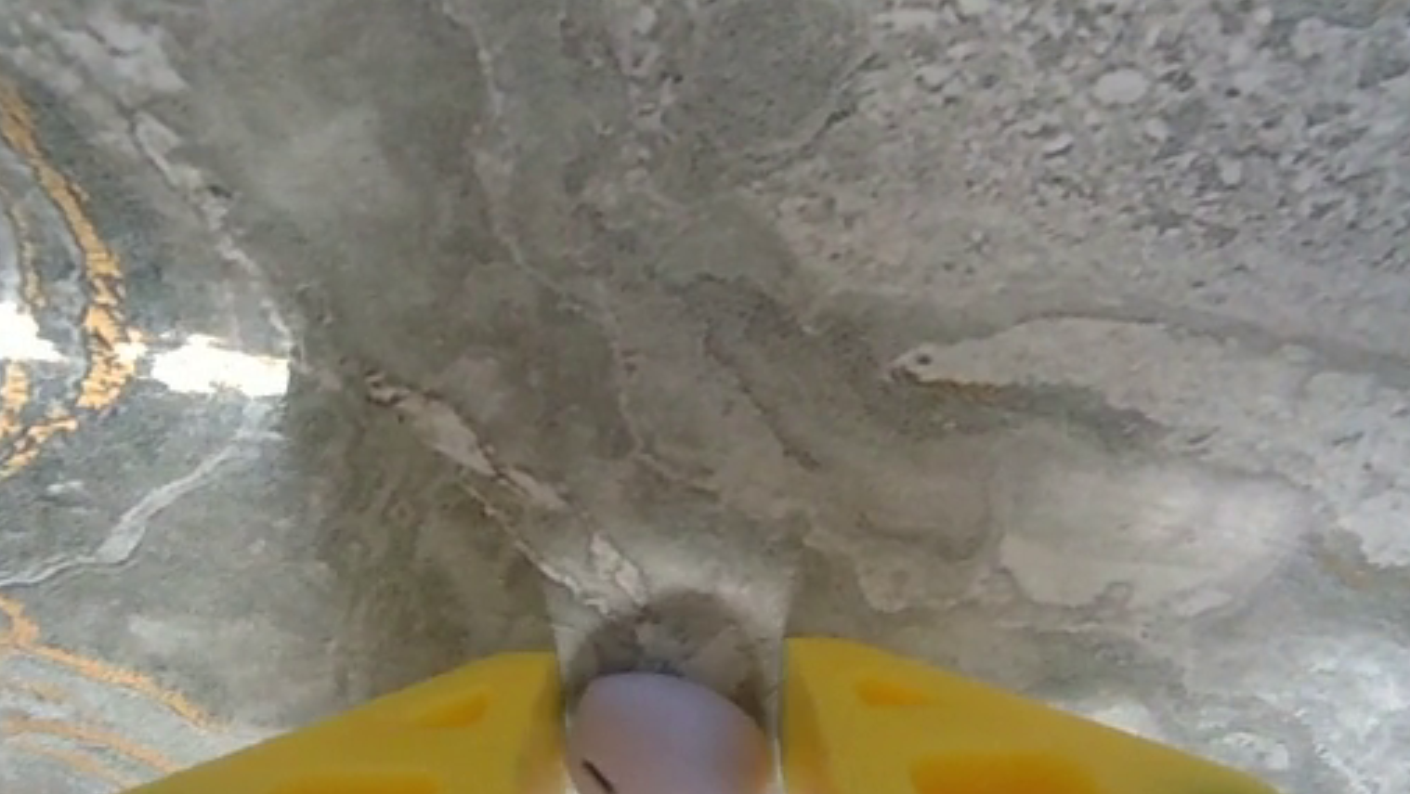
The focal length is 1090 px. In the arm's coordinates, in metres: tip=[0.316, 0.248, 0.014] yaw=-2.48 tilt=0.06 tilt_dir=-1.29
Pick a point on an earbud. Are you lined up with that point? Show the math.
Earbud: pixel (670, 767)
Spot straight below the gripper: (671, 693)
Gap right in the picture ~ 0.000 m
Gap up in the picture ~ 0.000 m
Picture right, in the arm's axes = (cos(yaw), sin(yaw)) = (cos(-2.48), sin(-2.48)) = (-0.789, -0.614)
Picture up, in the arm's axes = (-sin(yaw), cos(yaw)) = (0.614, -0.789)
Move = gap right * picture right + gap up * picture up = 0.000 * (-0.789, -0.614) + 0.000 * (0.614, -0.789) = (0.000, 0.000) m
New position = tip + move = (0.316, 0.248) + (0.000, 0.000) = (0.316, 0.248) m
Distance to move = sqrt(0.000**2 + 0.000**2) = 0.000 m
Lined up (within 0.02 m)? 0.000 < 0.02, so yes
